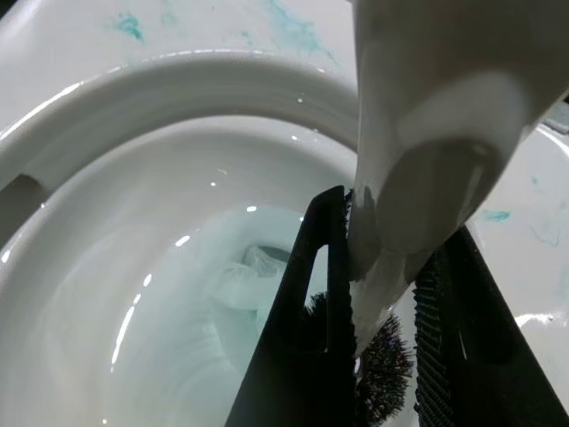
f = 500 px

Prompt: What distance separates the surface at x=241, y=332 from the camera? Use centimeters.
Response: 42.5cm

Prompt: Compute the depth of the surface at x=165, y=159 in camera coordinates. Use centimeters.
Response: 36.5cm

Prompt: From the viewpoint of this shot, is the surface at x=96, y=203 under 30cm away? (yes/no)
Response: No

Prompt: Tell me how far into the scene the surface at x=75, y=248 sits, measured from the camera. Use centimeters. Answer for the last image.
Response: 36.0cm

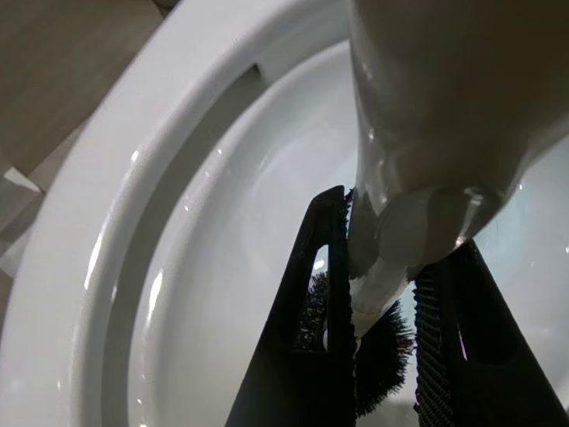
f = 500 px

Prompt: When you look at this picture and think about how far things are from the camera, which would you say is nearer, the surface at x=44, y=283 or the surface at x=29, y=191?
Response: The surface at x=44, y=283

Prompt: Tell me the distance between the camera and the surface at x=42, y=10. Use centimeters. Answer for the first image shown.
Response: 30.6cm

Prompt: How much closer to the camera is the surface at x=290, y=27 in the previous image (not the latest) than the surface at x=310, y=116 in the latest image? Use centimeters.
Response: 8.0cm

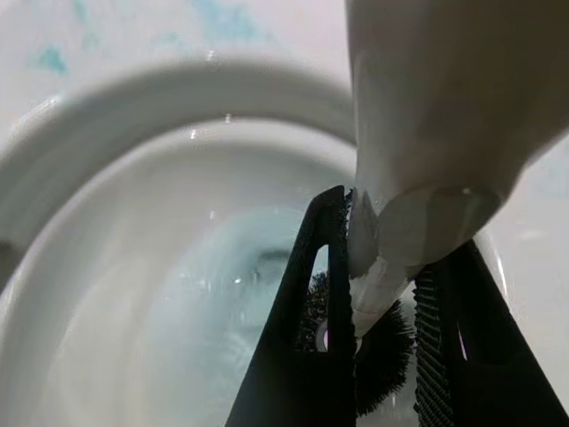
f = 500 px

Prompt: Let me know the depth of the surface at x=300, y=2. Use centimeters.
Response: 27.1cm

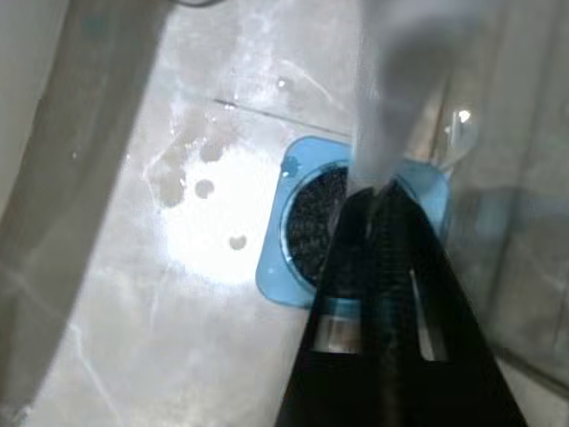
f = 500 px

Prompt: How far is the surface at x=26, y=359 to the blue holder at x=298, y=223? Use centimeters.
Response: 32.4cm

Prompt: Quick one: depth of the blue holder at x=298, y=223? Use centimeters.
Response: 29.4cm

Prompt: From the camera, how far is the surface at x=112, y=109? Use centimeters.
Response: 47.9cm

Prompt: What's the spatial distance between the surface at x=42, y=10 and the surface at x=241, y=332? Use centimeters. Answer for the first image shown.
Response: 26.9cm

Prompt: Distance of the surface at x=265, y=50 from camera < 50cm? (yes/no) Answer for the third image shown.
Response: Yes

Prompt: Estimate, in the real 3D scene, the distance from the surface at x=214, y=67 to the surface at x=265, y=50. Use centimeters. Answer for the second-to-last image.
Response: 3.0cm

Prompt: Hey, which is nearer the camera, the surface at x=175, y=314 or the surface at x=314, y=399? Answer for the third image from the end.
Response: The surface at x=314, y=399

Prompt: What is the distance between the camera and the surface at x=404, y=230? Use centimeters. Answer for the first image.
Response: 8.9cm

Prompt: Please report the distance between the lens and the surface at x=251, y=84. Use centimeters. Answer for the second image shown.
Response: 33.5cm

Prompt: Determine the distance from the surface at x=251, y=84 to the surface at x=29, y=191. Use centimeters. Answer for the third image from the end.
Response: 48.9cm

